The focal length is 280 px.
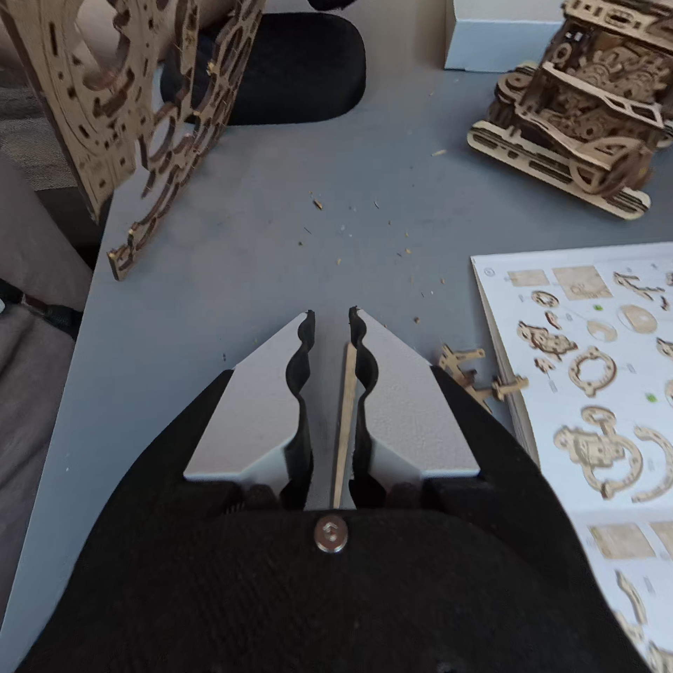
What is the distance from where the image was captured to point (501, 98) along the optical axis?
0.208 metres

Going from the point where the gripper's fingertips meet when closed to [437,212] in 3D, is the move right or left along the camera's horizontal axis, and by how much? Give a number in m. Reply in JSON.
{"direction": "right", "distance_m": 0.077}

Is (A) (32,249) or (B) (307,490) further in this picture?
(A) (32,249)

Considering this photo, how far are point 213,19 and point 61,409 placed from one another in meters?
0.356

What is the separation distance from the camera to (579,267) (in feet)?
0.620

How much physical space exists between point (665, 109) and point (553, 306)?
12.3 cm

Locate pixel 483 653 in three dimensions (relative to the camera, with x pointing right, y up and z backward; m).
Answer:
(0.020, -0.043, -0.038)

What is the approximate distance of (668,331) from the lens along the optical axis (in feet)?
0.539

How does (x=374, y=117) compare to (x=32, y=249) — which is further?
(x=374, y=117)

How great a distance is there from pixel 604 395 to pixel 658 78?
7.17 inches

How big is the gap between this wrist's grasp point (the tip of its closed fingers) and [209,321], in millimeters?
92

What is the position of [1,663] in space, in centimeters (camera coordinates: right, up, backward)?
(-16.0, -15.6, -13.5)

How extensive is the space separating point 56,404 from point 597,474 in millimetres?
318

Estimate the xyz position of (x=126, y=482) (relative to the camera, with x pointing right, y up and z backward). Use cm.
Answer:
(-4.6, -3.2, -6.2)

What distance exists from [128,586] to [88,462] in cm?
16.7

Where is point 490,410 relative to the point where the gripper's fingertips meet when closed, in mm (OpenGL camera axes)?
(88, -55, -5)

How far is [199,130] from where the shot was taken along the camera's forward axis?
7.54 inches

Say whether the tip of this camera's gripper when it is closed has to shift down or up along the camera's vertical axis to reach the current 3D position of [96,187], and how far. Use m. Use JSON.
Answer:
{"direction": "up", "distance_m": 0.047}

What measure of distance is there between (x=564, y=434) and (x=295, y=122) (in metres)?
0.300

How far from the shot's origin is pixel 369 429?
7.3cm

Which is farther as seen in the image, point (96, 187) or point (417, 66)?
point (417, 66)

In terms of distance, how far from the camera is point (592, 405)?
0.148 metres

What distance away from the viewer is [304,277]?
0.651 ft

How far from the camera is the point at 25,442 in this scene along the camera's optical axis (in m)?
0.171

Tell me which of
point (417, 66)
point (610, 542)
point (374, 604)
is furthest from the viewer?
point (417, 66)

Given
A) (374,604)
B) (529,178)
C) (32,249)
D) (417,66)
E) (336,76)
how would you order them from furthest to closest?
1. (417,66)
2. (336,76)
3. (529,178)
4. (32,249)
5. (374,604)

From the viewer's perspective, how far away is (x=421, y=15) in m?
0.292
